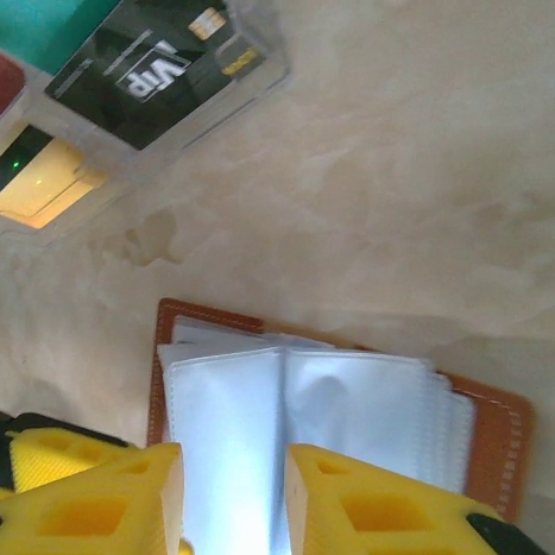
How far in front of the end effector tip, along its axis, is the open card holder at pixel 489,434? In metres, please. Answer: 0.029 m
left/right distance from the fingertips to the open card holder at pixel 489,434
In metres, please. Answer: right by 0.070 m
